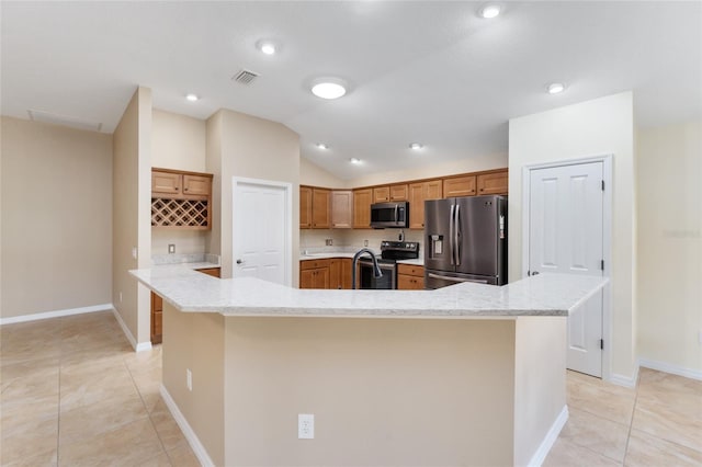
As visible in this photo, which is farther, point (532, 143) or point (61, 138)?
point (61, 138)

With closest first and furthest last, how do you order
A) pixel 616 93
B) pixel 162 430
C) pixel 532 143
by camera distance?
pixel 162 430 < pixel 616 93 < pixel 532 143

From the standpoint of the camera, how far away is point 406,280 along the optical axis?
4883mm

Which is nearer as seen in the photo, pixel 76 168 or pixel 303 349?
pixel 303 349

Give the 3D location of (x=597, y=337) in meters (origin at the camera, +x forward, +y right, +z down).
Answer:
(3.03, 2.31, 0.97)

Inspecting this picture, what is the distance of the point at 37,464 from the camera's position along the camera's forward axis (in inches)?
72.1

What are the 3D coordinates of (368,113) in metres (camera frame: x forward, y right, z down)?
(4.05, 0.21, -1.51)

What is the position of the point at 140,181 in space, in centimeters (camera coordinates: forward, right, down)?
(345, -225, -56)

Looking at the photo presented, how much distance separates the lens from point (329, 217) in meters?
6.15

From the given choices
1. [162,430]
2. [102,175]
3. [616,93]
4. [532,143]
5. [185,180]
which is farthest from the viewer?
[102,175]

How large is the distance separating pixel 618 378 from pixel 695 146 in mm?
2372

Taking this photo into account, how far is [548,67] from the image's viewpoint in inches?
105

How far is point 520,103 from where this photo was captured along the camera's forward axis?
328 cm

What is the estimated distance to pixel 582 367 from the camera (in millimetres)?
3105

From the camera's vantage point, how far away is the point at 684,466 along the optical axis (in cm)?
189

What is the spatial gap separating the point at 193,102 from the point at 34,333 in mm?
3471

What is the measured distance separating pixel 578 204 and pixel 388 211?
2.80 meters

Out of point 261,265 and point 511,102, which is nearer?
point 511,102

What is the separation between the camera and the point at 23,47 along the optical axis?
2.66 metres

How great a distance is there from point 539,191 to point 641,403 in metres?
1.99

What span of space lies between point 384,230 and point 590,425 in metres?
4.19

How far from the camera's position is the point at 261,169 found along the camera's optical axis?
449cm

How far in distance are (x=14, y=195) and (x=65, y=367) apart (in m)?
2.90
